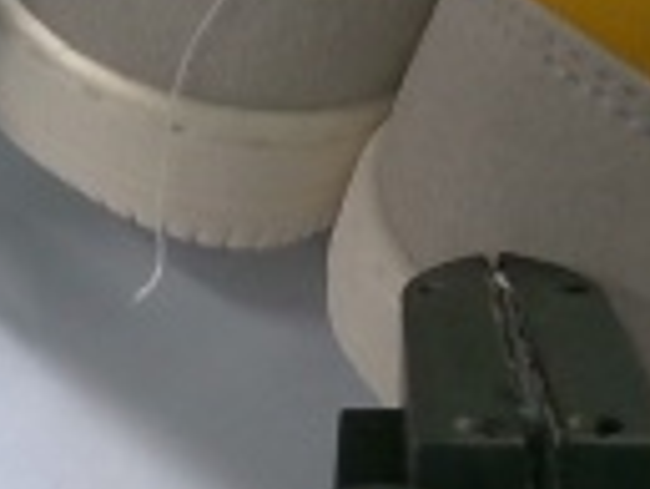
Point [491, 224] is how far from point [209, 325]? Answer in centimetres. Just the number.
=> 6.8
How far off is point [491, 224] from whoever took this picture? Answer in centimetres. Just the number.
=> 9.8
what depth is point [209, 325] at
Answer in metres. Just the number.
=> 0.157
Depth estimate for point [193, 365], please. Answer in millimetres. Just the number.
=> 153
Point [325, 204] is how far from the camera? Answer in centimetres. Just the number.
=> 14.5
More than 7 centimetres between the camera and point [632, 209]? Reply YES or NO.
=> YES
